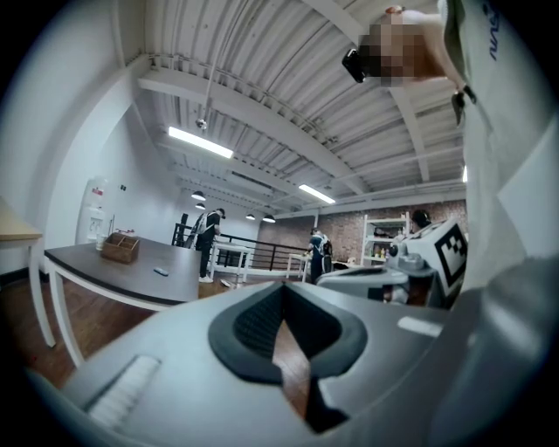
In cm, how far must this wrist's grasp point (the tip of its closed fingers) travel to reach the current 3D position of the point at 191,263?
109.6

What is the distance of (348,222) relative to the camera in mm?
4165

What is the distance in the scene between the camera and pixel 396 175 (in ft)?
8.425

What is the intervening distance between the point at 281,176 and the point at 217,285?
3.459 meters

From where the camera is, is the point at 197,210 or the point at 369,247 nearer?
the point at 369,247

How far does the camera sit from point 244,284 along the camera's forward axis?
9.318ft

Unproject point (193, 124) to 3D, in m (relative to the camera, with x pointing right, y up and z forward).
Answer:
(-1.856, 2.054, 2.142)

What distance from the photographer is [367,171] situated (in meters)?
2.340

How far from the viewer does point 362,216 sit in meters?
3.827

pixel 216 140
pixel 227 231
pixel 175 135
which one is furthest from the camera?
pixel 227 231

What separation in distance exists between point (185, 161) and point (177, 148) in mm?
1517

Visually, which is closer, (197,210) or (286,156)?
(286,156)

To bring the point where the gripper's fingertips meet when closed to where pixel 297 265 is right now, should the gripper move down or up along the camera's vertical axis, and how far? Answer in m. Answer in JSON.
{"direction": "down", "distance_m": 1.708}

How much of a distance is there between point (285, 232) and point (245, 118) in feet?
15.844

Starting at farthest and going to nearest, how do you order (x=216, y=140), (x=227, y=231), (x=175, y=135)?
(x=227, y=231), (x=216, y=140), (x=175, y=135)

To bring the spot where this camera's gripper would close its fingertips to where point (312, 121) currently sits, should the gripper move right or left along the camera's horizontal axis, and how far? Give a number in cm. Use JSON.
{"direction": "right", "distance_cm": 53.2}

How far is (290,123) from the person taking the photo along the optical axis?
196.9 cm

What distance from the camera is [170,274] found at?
1.881 feet

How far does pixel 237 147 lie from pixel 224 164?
0.650 metres

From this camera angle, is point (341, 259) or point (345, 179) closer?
point (345, 179)

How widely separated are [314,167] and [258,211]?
3473 mm

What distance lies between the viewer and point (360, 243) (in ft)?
11.949

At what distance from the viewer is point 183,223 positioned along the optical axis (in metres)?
3.769

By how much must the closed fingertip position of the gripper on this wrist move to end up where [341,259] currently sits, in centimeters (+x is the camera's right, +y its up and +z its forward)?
(199.8, -123.8, 385.9)

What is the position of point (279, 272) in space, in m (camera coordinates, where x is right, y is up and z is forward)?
(-0.014, -1.767, 4.231)

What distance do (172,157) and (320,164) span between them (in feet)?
15.755

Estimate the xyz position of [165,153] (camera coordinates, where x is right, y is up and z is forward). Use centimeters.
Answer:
(-358.1, 209.6, 306.8)
